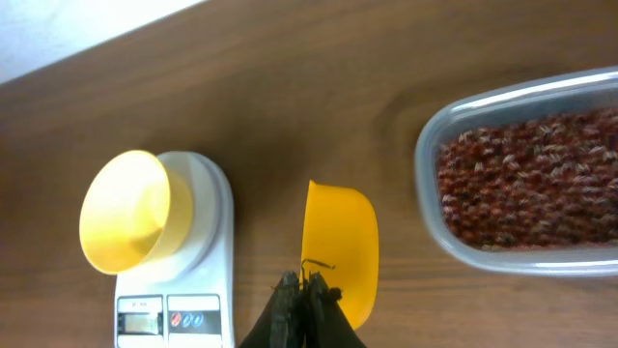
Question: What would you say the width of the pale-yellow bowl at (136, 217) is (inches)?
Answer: 4.7 inches

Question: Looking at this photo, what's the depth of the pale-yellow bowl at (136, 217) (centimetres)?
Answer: 35.0 centimetres

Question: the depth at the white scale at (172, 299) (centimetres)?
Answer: 32.8 centimetres

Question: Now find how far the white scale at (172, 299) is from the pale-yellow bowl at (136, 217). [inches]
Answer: 3.9 inches

